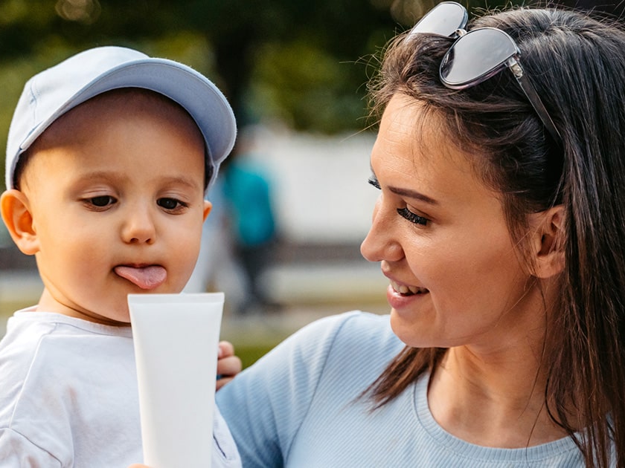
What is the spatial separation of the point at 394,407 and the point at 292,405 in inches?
9.4

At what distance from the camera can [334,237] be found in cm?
2378

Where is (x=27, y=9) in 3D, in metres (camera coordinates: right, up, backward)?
(-2.76, 2.18, -9.69)

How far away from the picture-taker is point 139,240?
1.83 meters

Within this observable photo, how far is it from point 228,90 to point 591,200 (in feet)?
31.1

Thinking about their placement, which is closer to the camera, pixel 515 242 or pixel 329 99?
pixel 515 242

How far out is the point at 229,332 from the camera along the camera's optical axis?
9697 millimetres

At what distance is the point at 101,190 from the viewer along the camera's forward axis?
1.82m

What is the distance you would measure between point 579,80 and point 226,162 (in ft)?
27.9

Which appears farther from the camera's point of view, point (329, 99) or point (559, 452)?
point (329, 99)

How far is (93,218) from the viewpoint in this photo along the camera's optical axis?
1811mm

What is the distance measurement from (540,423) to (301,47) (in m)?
9.65

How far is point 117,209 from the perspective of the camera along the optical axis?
1.83m

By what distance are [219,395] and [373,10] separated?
7.71 m

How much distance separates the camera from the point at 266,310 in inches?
418

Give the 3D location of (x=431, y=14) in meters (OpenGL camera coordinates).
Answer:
(0.25, 0.47, -2.10)

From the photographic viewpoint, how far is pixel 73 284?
1.83 m

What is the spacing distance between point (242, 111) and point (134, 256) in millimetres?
9433

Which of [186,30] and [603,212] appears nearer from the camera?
[603,212]

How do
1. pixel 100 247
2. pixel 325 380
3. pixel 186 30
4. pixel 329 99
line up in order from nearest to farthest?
pixel 100 247, pixel 325 380, pixel 186 30, pixel 329 99

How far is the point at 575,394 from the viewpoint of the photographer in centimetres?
191

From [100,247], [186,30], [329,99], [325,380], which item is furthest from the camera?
[329,99]

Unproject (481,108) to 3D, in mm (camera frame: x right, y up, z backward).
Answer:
(319, 236, -1859)
